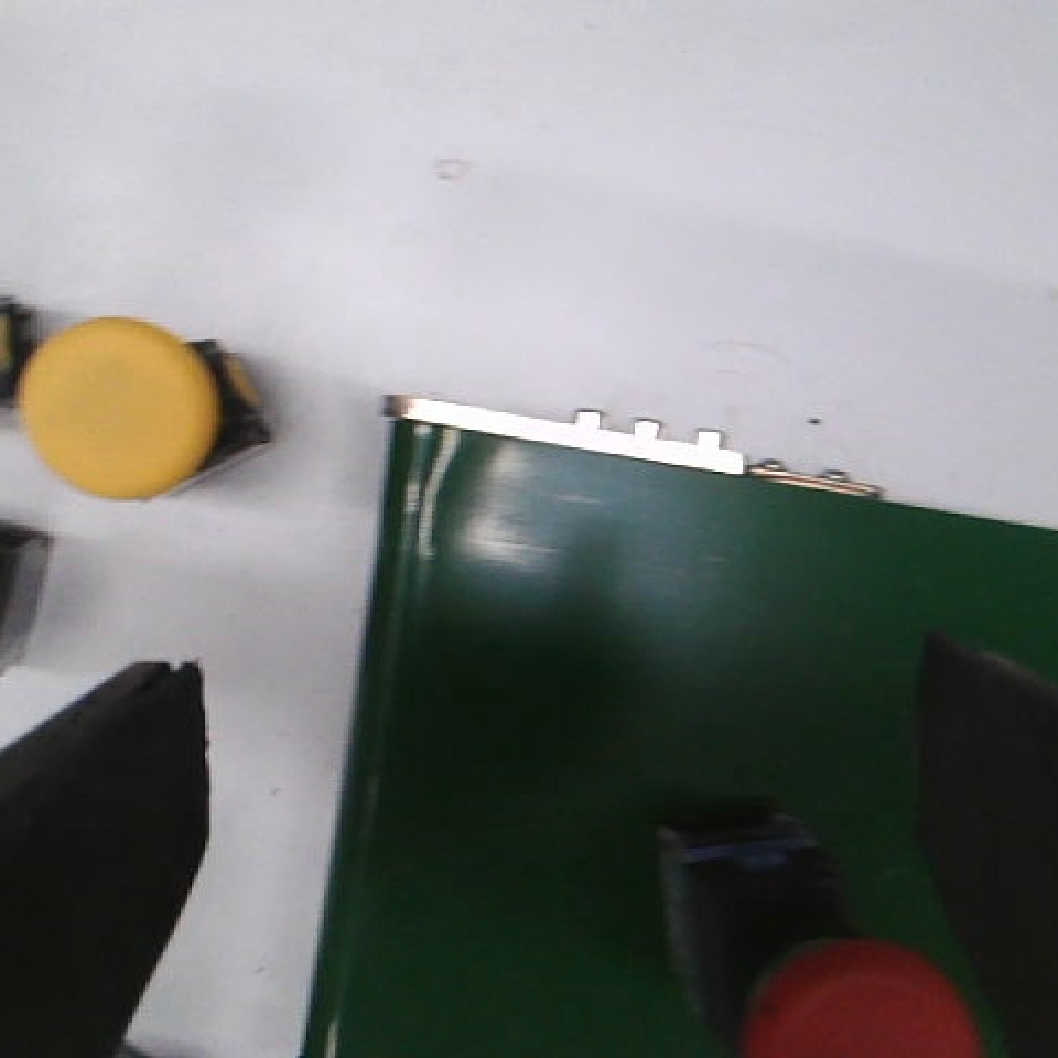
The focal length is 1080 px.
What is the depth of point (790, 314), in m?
0.314
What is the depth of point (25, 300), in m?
0.291
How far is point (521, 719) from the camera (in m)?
0.238
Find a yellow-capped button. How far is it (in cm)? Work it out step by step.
Location: (120, 397)
Opposite edges: (39, 449), (207, 365)
Size in pixels = √((207 - 39)² + (449 - 365)²) = 188 px
True size ≈ 3.7 cm
Distance from the camera = focal length × true size / size in pixels = 1080 × 3.7 / 188 = 21.3 cm
